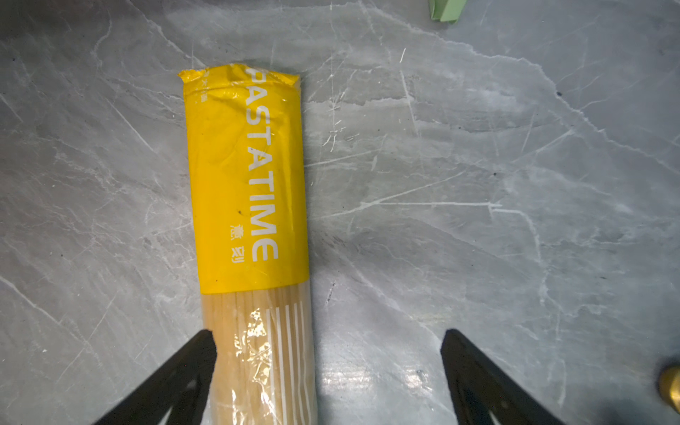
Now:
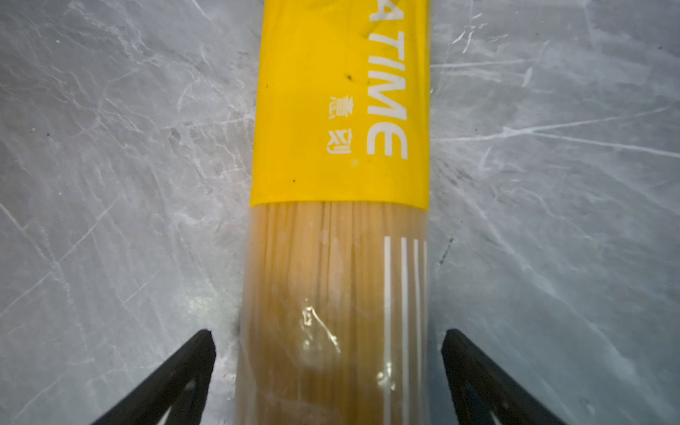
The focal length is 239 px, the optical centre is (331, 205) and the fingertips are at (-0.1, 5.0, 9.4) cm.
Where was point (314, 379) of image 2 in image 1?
[238, 392]
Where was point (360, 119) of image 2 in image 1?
[247, 239]
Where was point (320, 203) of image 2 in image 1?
[232, 293]
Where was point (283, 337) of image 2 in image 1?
[222, 370]
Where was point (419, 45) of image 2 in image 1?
[286, 174]
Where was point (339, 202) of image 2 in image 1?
[242, 291]
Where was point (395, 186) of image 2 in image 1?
[270, 278]
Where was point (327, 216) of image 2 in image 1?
[237, 300]
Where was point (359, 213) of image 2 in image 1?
[253, 296]
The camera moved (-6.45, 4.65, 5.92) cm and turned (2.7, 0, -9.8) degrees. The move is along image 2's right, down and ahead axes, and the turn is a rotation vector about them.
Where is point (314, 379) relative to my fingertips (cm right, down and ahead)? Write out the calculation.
Match in image 1: (238, 392)
Lens distortion: small
Without the rotation = (238, 392) rotated by (-2.7, 0, 9.8) degrees = (202, 391)
Parallax in x = 202 - 314 = -112 px
Pixels from centre = 202 - 331 = -129 px
Depth = (focal length · move right - pixels from centre · move ahead) / parallax = (239 · (-6.45) - (-129) · 5.92) / (-112) = (-1541.55 - (-763.68)) / (-112) = -777.87 / (-112) = 6.9 cm
Right of the camera ≈ -0.5 cm
Down from the camera ≈ 4.7 cm
From the fingertips = (right, down, depth) - fingertips = (-0.5, 4.7, 6.9) - (-0.1, 5.0, 9.4) = (-0.4, -0.3, -2.5) cm
Would closing now pinch that exact spot? maybe
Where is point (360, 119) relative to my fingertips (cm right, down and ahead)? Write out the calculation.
Match in image 1: (247, 239)
Lens distortion: small
Without the rotation = (247, 239) rotated by (-2.7, 0, 9.8) degrees = (241, 236)
Parallax in x = 241 - 360 = -119 px
Pixels from centre = 241 - 331 = -90 px
Depth = (focal length · move right - pixels from centre · move ahead) / parallax = (239 · (-6.45) - (-90) · 5.92) / (-119) = (-1541.55 - (-532.8)) / (-119) = -1008.75 / (-119) = 8.5 cm
Right of the camera ≈ 1.0 cm
Down from the camera ≈ -2.8 cm
From the fingertips = (right, down, depth) - fingertips = (1.0, -2.8, 8.5) - (-0.1, 5.0, 9.4) = (1.1, -7.8, -0.9) cm
Would closing now pinch that exact spot? no
